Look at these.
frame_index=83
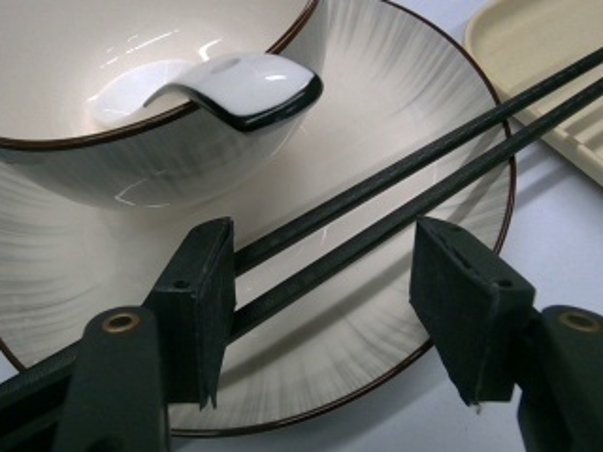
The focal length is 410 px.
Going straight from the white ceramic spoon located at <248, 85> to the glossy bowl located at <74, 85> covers 0.109 m.
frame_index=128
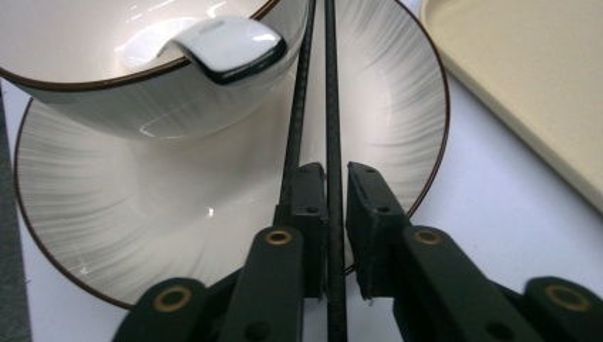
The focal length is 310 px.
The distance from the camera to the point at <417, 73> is 0.135 m.
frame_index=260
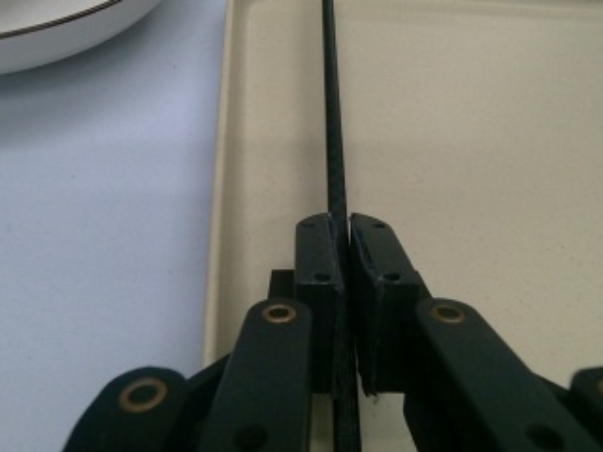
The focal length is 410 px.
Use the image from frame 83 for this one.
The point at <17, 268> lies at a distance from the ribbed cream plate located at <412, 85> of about 0.158 m.
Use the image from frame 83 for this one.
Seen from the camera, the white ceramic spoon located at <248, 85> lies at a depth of 0.069 m.
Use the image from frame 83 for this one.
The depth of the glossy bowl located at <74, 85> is 0.144 m.
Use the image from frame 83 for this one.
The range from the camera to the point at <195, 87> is 0.074 m.
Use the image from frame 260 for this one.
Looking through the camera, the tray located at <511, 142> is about 0.152 m away.
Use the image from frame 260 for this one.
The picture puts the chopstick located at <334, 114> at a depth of 0.133 m.
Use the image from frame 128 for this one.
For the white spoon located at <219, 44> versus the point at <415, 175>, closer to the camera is the white spoon located at <219, 44>.
